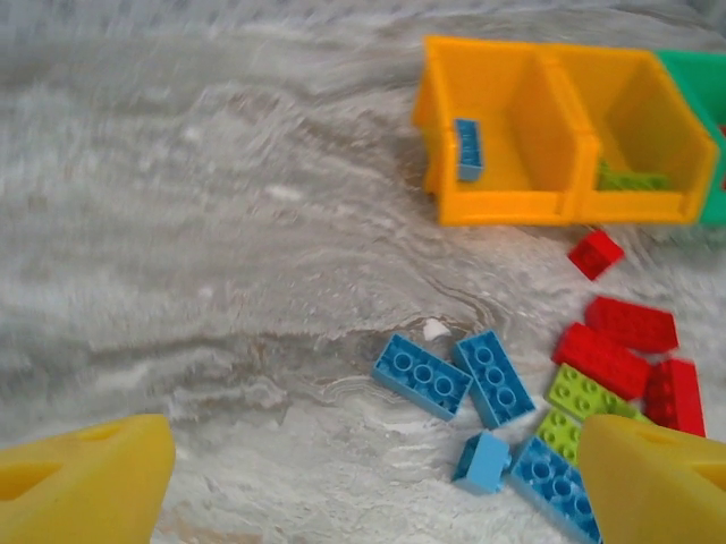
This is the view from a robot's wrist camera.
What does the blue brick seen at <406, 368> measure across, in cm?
About 3.5 centimetres across.
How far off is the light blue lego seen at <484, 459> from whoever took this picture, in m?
0.274 metres or so.
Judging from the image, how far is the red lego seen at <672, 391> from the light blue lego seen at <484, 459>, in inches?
Estimated: 6.0 inches.
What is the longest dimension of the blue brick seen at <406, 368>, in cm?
6.3 centimetres, roughly.
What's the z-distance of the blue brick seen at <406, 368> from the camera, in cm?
Close to 30.6 centimetres.
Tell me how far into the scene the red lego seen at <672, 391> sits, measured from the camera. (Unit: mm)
The depth is 314 millimetres.
